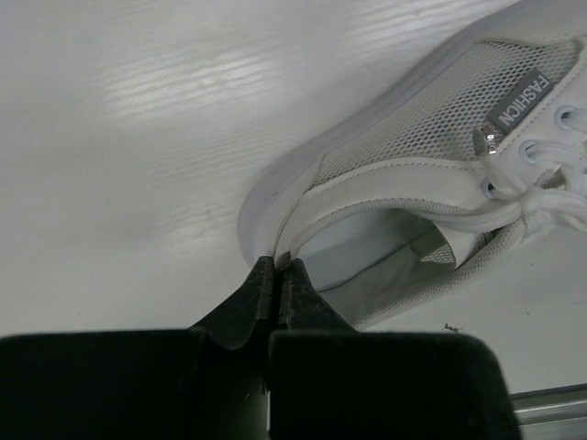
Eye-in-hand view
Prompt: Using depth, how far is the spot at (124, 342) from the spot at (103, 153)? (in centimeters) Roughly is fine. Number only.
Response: 20

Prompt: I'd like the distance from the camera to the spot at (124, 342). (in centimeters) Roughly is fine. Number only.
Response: 3

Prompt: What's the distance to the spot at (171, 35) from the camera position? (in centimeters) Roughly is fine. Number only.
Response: 18

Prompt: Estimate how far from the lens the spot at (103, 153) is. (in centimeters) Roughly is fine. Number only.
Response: 21

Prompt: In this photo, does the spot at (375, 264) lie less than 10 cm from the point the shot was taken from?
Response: No.

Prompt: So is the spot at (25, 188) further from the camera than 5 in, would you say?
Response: Yes.

